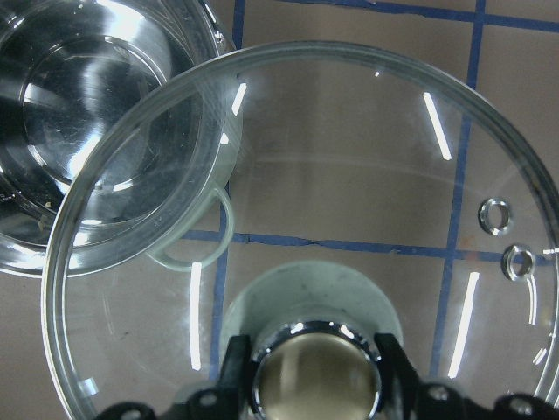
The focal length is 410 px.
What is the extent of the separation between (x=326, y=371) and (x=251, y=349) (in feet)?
0.098

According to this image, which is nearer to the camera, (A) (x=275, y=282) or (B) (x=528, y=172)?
(A) (x=275, y=282)

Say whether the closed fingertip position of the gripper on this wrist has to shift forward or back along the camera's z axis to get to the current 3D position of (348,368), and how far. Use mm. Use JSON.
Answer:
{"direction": "back", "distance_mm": 34}

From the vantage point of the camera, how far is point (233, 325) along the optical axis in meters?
0.149

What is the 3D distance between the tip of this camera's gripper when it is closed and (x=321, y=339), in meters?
0.037

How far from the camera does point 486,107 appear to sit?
0.570ft

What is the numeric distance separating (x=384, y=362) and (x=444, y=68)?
35.2 cm

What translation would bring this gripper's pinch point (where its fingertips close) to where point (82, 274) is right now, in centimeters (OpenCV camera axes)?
(-11.0, -2.6, 4.0)

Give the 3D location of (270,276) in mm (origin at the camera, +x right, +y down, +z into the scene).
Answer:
(-4, 24, 149)

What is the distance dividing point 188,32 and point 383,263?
0.938ft

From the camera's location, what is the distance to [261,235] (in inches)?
16.36

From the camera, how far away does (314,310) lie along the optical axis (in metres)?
0.141

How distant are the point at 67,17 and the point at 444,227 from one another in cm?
40.0

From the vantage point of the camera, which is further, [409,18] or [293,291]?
[409,18]

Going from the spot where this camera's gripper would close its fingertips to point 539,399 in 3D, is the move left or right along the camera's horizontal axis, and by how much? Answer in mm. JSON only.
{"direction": "right", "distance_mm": 54}

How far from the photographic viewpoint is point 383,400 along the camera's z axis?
0.137m

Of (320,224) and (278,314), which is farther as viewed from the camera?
(320,224)

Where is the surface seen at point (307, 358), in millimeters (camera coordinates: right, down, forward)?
(8, 46, 126)

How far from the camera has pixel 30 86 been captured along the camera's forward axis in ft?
1.152

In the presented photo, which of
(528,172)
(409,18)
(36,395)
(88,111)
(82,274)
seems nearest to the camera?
(528,172)

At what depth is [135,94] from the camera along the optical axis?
1.185ft

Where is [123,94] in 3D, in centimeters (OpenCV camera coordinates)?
(-14.0, -10.2, 36.1)

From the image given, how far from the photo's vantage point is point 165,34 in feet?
1.092

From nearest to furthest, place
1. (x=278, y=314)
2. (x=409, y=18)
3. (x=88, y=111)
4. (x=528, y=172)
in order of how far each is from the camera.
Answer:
(x=278, y=314), (x=528, y=172), (x=88, y=111), (x=409, y=18)

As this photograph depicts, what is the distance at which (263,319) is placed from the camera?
5.79 inches

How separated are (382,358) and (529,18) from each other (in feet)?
1.364

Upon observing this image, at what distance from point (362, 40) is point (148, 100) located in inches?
11.42
